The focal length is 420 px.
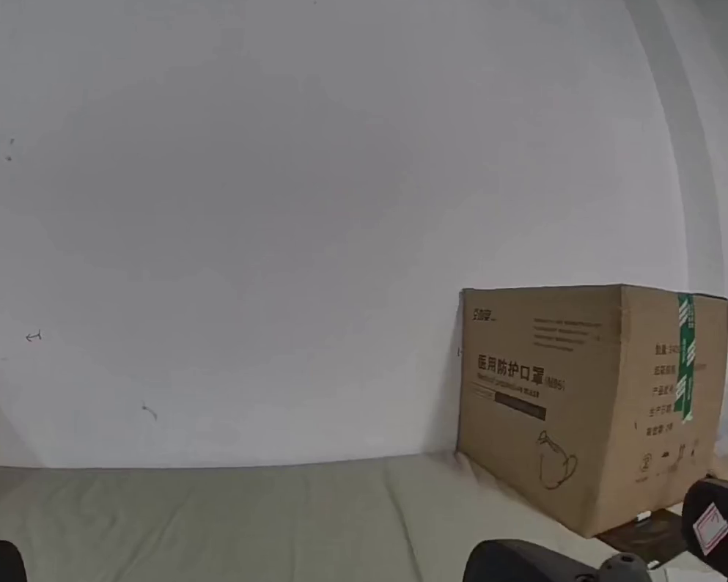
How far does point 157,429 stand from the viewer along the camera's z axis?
98.1 centimetres

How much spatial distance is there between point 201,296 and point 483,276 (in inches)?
33.40

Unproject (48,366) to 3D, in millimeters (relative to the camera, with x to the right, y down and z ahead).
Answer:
(-845, 186, 887)

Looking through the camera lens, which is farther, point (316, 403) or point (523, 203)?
point (523, 203)

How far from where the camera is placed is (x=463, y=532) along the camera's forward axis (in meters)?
0.74

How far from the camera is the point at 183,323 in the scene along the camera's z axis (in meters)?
1.02

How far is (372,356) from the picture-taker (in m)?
1.19

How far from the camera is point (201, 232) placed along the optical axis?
1046mm

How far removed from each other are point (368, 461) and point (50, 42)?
5.318 feet

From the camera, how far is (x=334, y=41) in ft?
3.91

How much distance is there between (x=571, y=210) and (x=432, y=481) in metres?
1.06

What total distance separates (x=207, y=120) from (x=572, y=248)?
1267 millimetres

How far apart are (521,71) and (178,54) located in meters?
1.17

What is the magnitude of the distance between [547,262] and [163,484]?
4.501 feet

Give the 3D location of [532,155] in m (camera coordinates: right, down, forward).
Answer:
(0.607, -0.477, 1.384)

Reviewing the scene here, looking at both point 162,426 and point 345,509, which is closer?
point 345,509

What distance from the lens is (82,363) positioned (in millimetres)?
922

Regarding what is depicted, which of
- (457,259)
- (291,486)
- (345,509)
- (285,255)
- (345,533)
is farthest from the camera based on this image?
(457,259)

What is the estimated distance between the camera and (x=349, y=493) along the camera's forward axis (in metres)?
0.90

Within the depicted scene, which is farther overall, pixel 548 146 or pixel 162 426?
pixel 548 146

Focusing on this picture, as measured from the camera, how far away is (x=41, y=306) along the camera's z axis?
88.9cm

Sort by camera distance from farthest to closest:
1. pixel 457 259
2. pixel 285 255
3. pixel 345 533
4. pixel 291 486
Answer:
pixel 457 259 > pixel 285 255 > pixel 291 486 > pixel 345 533

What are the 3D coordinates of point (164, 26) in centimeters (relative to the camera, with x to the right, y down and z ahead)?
(-53.5, -84.6, 102.9)
